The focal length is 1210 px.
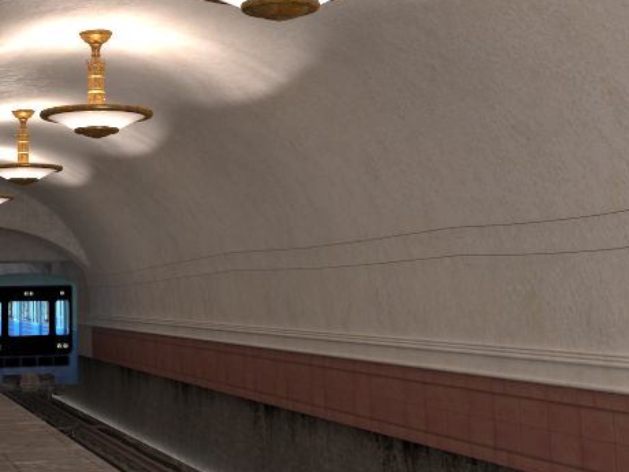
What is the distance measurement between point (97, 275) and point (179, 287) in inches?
225

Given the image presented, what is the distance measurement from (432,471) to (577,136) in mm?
4255

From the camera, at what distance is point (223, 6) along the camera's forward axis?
9.50 m

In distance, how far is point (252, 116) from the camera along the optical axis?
1218cm

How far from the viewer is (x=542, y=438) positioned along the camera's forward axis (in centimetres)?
939

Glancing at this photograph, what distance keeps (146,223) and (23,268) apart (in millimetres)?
15867

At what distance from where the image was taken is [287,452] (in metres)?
14.8

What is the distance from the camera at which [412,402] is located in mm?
11407

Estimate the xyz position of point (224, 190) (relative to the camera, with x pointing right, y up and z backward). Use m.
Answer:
(-1.09, 0.55, -14.79)

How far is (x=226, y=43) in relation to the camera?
1048 centimetres

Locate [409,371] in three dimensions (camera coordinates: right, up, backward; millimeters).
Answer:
(853, -1227, -11442)

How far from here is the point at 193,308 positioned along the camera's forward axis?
18175 mm

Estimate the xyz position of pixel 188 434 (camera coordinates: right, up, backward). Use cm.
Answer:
(-197, -305, -1898)

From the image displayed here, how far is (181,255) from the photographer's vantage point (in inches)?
714

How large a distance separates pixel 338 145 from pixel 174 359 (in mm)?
8909

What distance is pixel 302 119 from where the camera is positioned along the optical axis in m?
11.4

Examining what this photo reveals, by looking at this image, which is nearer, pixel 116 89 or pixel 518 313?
pixel 518 313

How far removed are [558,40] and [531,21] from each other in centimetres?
20

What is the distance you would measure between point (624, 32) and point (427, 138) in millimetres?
2904

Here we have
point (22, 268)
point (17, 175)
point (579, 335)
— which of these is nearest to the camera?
point (579, 335)

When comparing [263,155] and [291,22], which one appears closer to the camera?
[291,22]

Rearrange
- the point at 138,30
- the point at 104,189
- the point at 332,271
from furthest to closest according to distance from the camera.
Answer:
the point at 104,189 → the point at 332,271 → the point at 138,30

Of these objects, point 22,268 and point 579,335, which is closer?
point 579,335
